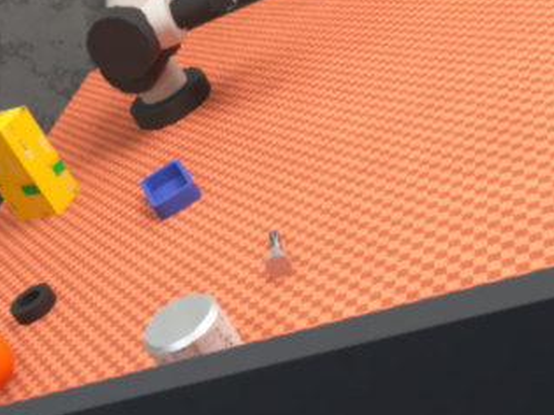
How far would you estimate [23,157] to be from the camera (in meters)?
1.435

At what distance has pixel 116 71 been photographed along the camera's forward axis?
1459 mm

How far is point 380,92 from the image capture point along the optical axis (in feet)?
4.291

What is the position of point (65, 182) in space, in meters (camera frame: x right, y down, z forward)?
(-0.319, -0.039, 1.494)

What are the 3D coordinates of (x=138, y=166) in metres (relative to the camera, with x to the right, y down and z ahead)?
(-0.208, -0.062, 1.490)

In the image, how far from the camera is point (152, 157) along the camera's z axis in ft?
4.895

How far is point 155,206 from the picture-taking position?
4.220 feet

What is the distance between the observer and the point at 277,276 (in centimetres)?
105.3

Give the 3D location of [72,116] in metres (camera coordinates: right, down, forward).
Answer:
(-0.378, -0.168, 1.833)

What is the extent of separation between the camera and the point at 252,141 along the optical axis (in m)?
1.369

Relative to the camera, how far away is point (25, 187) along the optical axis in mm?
1467

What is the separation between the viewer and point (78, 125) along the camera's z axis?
1777 millimetres
